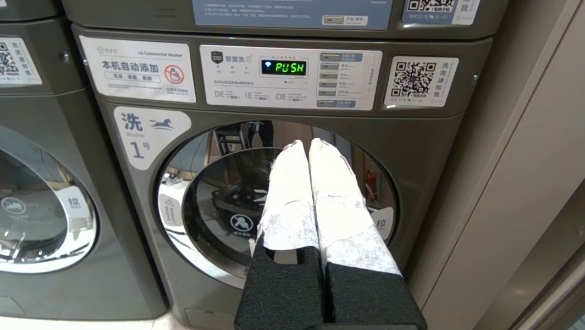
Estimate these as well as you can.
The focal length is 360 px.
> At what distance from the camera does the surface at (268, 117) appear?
It's about 628 millimeters away.
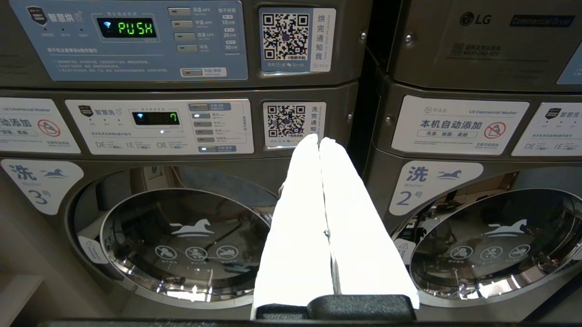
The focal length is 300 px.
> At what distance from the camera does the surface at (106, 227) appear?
It's about 682 millimeters away.
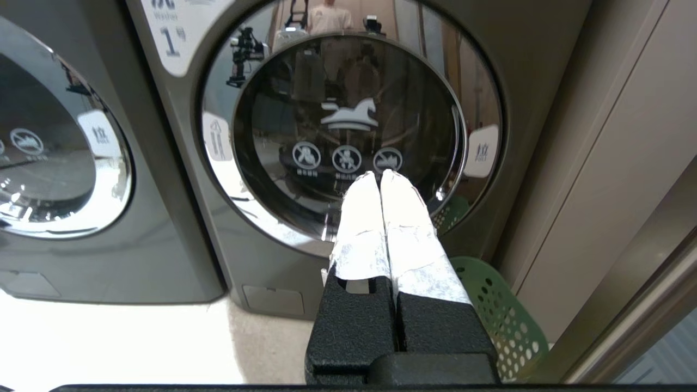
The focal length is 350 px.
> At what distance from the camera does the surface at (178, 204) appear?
It's about 812 millimeters away.
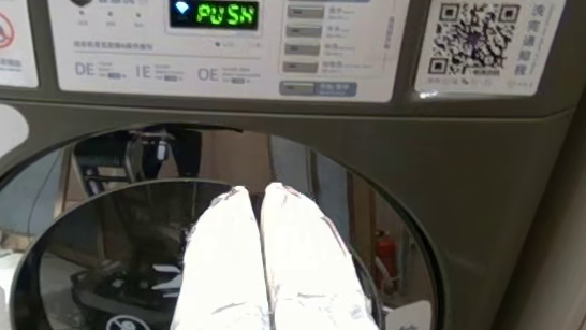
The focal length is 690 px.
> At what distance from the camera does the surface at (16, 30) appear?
It's about 564 millimeters away.
